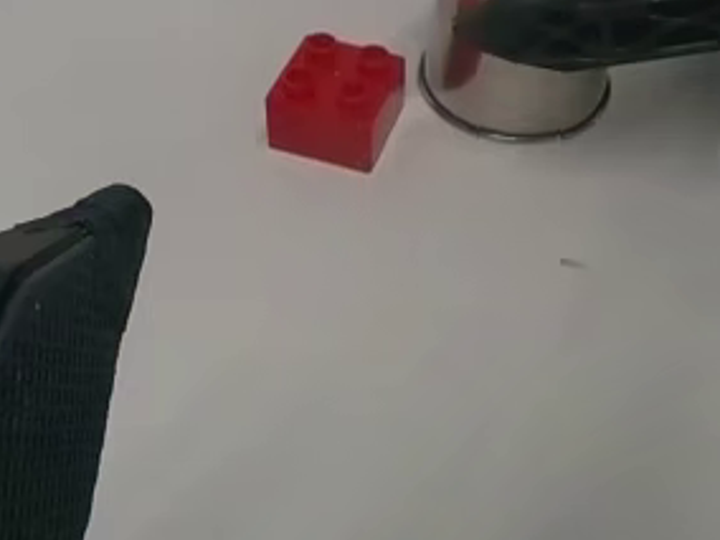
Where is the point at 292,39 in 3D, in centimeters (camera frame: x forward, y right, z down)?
(30.4, -2.1, -7.1)

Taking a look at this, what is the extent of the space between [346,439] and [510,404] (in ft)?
0.121

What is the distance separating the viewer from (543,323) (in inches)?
9.34

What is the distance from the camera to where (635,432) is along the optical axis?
217 mm

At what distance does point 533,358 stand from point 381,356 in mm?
35

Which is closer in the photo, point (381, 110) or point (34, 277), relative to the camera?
point (34, 277)

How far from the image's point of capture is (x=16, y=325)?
74 millimetres

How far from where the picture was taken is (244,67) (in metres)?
0.296

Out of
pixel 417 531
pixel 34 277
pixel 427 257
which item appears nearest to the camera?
pixel 34 277

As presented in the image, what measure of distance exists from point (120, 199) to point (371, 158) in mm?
168

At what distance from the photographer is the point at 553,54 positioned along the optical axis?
24.0 centimetres

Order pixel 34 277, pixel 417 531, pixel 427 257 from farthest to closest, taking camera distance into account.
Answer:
pixel 427 257, pixel 417 531, pixel 34 277

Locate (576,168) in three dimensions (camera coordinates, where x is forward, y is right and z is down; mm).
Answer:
(270, 59, -28)

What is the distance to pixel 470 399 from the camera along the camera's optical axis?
22.3 cm

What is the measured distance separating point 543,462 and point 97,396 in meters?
0.138

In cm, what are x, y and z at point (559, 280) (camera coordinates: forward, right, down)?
(24.6, 4.9, 0.2)

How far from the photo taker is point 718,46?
0.764 ft

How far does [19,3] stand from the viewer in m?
0.314

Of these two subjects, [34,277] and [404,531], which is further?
[404,531]

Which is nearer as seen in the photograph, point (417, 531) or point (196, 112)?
point (417, 531)

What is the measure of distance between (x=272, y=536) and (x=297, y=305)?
0.058 m

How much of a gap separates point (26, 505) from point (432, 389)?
15.5 cm

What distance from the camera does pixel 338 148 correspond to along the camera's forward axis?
266 millimetres
